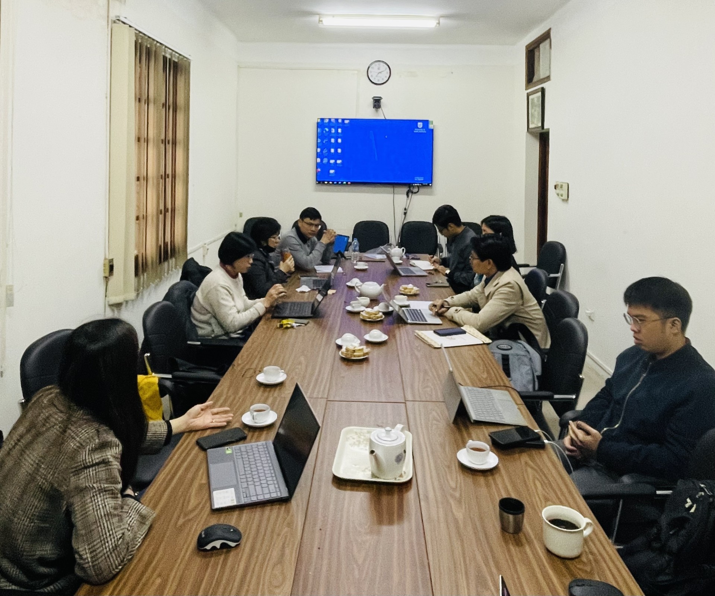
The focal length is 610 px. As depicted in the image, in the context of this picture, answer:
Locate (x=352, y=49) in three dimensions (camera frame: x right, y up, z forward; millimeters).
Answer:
(-55, 2913, 7211)

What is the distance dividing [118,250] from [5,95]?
1.31m

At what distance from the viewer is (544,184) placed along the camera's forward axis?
697 centimetres

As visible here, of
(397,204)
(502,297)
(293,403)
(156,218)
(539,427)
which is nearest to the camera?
(293,403)

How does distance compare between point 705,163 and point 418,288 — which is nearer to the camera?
point 705,163

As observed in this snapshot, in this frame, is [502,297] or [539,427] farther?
[502,297]

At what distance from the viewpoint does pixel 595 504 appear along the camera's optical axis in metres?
2.10

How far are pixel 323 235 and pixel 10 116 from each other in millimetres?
3179

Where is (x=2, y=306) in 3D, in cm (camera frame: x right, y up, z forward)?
(-153, -3, 264)

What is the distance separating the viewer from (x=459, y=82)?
7.27 m

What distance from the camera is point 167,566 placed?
133cm

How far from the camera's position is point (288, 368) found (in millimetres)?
2672

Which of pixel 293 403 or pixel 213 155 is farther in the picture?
pixel 213 155

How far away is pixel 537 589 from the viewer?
129 centimetres

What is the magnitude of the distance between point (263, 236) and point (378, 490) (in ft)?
10.5

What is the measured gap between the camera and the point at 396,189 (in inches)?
294

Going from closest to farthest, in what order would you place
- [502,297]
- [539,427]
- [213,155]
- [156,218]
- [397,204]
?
[539,427] → [502,297] → [156,218] → [213,155] → [397,204]

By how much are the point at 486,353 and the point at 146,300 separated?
2.65 metres

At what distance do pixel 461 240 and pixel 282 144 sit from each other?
316cm

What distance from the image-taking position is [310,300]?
409 centimetres

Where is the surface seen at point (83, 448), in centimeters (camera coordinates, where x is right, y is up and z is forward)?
(-62, -34, 139)

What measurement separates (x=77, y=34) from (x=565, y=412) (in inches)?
122

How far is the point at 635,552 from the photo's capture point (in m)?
1.70
